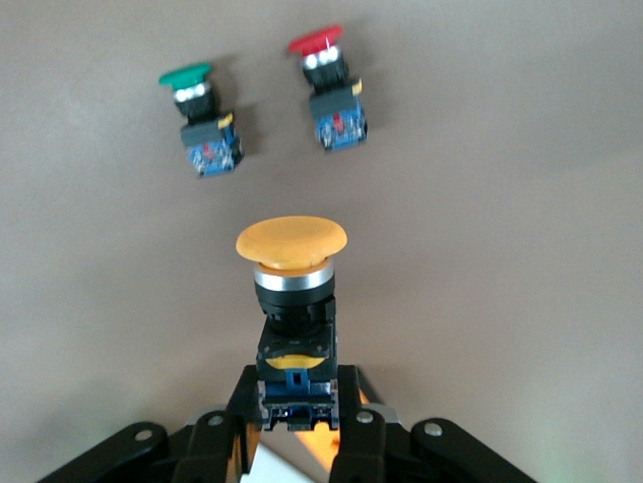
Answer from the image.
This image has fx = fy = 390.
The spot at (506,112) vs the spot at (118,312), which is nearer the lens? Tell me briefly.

The spot at (506,112) is nearer the lens.

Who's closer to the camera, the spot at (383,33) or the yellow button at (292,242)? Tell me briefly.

That would be the yellow button at (292,242).

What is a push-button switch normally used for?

It is pressed to start, stop or control a machine or circuit.

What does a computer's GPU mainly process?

Graphics and parallel calculations

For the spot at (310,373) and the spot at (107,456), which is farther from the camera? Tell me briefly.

The spot at (310,373) lies farther out.

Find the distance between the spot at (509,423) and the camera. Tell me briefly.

The depth is 18.0 inches.

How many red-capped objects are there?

Just one

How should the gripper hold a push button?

Firmly by its body, not the cap

